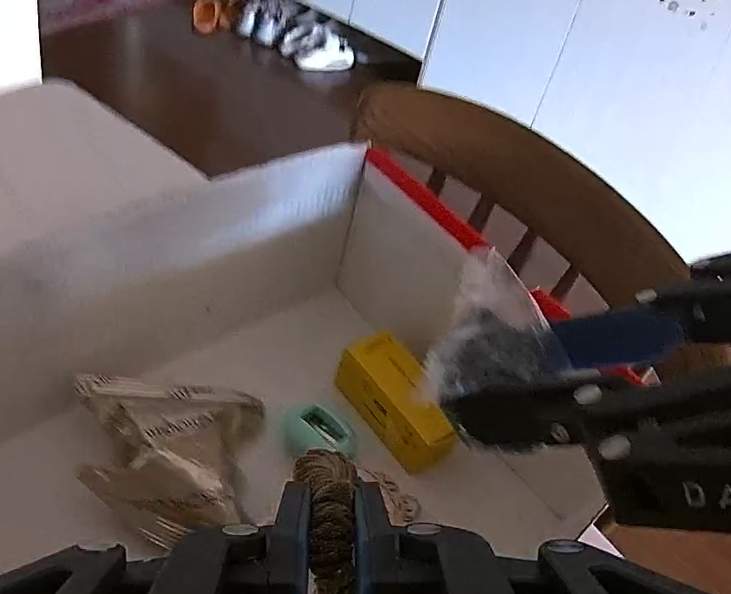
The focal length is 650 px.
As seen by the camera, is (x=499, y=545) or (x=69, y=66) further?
(x=69, y=66)

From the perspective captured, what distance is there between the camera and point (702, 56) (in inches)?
57.09

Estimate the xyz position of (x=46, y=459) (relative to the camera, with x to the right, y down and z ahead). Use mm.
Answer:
(-157, 79, 286)

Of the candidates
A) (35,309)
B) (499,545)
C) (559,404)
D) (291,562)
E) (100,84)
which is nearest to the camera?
(291,562)

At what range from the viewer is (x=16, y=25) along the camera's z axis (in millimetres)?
1116

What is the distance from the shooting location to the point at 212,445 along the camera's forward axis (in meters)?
0.28

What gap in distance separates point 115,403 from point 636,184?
178.6 cm

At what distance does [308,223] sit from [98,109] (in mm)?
280

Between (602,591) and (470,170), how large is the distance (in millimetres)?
542

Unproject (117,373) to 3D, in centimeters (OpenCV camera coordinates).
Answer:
(-12.9, 3.9, 32.1)

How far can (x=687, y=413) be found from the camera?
132 millimetres

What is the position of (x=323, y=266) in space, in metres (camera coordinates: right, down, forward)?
(-0.025, -0.018, 0.388)

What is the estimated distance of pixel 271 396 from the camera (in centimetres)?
34.5

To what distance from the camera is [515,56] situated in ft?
5.97

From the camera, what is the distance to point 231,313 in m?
0.36

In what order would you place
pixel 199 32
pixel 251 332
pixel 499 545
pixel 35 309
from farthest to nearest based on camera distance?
pixel 199 32 > pixel 251 332 > pixel 499 545 > pixel 35 309

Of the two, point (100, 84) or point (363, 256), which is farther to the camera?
point (100, 84)

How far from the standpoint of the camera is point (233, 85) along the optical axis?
82.33 inches

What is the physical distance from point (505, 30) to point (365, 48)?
62.5 cm

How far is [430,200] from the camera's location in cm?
32.0

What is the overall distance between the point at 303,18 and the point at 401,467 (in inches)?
90.46

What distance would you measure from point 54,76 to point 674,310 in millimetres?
2238

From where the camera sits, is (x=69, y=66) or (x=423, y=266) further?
(x=69, y=66)
